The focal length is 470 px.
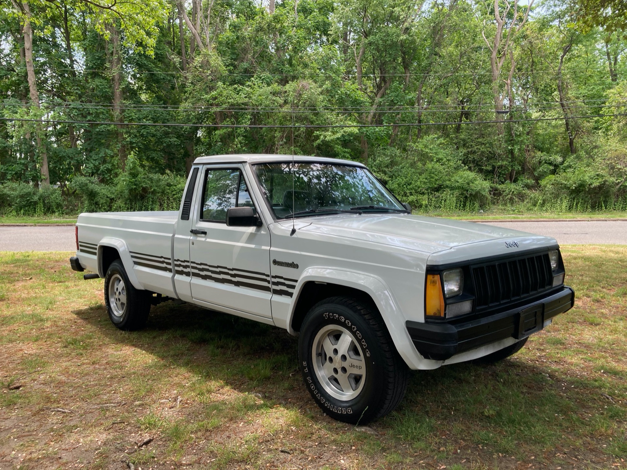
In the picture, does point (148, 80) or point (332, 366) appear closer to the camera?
point (332, 366)

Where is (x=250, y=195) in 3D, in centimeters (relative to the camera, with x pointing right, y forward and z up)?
(-57, 420, 35)

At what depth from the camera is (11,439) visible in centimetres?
331

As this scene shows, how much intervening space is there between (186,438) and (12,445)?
1.21m

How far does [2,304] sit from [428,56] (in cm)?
2882

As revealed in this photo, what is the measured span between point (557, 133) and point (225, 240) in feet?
101

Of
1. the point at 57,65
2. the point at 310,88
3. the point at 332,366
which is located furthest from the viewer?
the point at 57,65

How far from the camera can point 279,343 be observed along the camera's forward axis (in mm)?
5203

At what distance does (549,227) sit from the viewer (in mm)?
17875

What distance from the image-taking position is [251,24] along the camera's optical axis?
27.2 metres

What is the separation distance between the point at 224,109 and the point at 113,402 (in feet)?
72.5

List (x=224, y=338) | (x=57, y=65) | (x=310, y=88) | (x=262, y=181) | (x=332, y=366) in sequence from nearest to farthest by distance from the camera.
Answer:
(x=332, y=366), (x=262, y=181), (x=224, y=338), (x=310, y=88), (x=57, y=65)

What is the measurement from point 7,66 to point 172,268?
30478mm

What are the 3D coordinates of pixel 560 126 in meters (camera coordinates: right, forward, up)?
(15.49, 29.39, 6.79)

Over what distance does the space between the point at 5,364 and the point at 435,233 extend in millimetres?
4384

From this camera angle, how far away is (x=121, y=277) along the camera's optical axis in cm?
564

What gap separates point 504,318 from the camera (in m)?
3.19

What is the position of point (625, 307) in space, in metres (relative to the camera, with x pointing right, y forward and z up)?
(4.23, 6.34, -0.98)

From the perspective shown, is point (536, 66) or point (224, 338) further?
point (536, 66)

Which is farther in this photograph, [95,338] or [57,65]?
[57,65]

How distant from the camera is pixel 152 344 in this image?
17.3ft

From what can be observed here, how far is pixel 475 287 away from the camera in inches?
123

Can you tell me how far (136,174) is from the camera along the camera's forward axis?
2531 centimetres
